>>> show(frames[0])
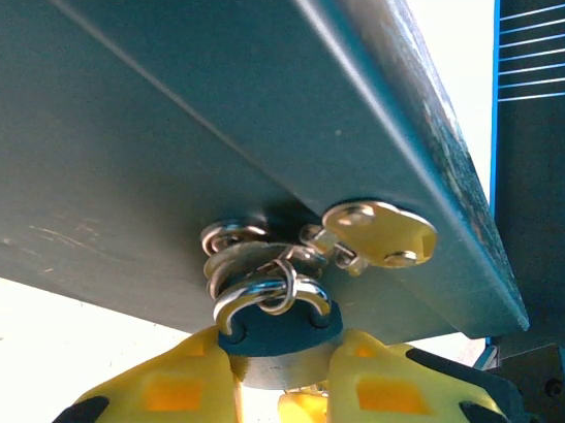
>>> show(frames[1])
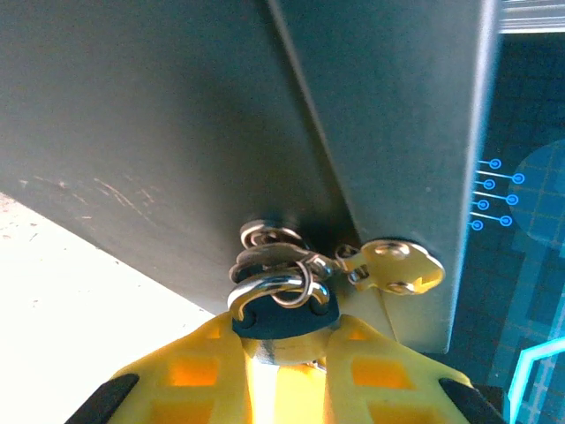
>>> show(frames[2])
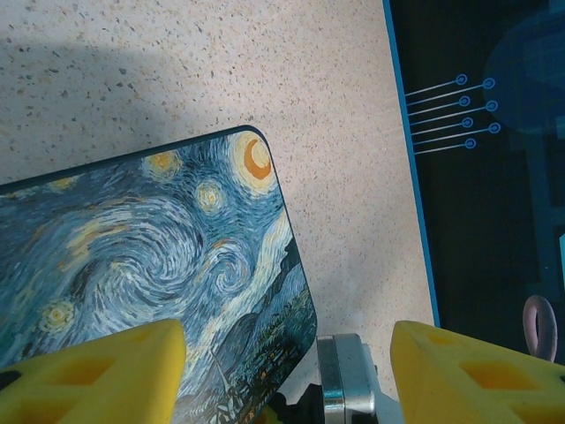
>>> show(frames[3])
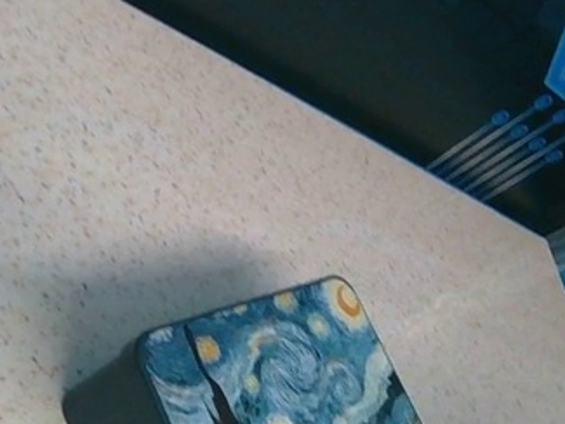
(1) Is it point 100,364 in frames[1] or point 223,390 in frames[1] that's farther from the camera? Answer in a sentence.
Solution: Point 100,364 in frames[1] is further.
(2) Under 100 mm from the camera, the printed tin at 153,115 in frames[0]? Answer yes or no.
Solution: Yes.
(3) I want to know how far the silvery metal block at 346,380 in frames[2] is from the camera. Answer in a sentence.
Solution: I'd say 159 mm.
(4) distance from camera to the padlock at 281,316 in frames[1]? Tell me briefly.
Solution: Looks like 77 mm.
